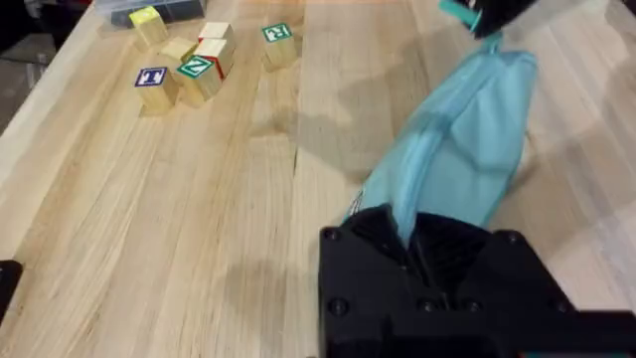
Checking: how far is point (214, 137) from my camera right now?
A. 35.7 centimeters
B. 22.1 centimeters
A. 35.7 centimeters
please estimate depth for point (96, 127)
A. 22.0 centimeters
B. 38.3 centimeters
B. 38.3 centimeters
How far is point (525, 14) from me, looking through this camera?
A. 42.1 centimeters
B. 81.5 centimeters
A. 42.1 centimeters
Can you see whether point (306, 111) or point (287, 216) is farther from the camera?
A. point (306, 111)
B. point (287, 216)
A. point (306, 111)
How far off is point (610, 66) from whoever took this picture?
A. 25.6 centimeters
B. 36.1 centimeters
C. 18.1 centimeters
B. 36.1 centimeters
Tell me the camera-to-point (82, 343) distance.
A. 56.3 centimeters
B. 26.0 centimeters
B. 26.0 centimeters
